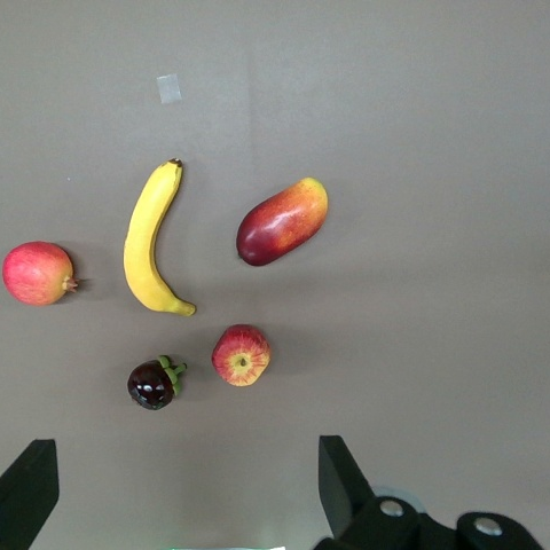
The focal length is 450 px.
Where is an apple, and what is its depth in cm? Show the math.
Position in the image: (242, 352)
Endpoints: (224, 380), (258, 329)
Apparent size = √((258 − 224)² + (380 − 329)²) = 61 px
Physical size ≈ 7.5 cm
Distance from the camera = focal length × physical size / apparent size = 450 × 7.5 / 61 = 55.3 cm
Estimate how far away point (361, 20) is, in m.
0.492
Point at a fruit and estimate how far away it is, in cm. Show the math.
Position in the image: (290, 217)
Endpoints: (237, 249), (327, 195)
Apparent size = √((327 − 237)² + (249 − 195)²) = 105 px
Physical size ≈ 11.9 cm
Distance from the camera = focal length × physical size / apparent size = 450 × 11.9 / 105 = 51.0 cm
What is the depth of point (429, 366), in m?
0.576
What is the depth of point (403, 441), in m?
0.602
